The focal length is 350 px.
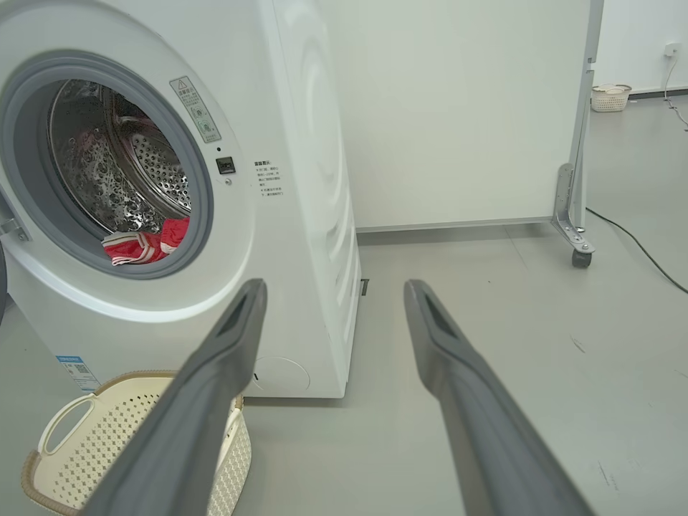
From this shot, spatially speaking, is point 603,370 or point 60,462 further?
point 603,370

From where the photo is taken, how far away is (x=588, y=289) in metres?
0.834

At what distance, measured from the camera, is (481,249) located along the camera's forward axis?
1.064 m

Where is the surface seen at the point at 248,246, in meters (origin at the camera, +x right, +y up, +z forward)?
(-0.135, 0.017, 0.488)

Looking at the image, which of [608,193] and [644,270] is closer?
[644,270]

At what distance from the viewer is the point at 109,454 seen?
0.531 meters

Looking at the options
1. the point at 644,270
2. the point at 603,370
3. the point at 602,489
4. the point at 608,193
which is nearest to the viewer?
the point at 602,489

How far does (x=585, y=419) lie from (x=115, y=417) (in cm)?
77.7

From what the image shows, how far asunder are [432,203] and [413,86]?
12.13 inches

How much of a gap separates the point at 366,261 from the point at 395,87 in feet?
1.548

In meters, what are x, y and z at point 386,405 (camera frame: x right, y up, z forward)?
(0.076, -0.265, 0.613)

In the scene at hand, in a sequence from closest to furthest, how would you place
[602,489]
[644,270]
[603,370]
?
[602,489] < [603,370] < [644,270]

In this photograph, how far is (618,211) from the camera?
3.779 ft

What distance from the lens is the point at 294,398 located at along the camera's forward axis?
65.5 cm

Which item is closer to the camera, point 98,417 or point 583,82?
point 98,417

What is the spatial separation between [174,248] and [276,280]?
179 mm

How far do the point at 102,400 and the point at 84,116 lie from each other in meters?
0.465

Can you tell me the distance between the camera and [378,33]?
81.4 cm

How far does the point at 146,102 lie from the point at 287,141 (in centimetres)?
16.9

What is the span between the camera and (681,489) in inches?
17.11

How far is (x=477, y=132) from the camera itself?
90.0 centimetres

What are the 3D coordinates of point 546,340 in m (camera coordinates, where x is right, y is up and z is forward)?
(0.405, -0.166, 0.708)

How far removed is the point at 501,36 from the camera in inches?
30.71
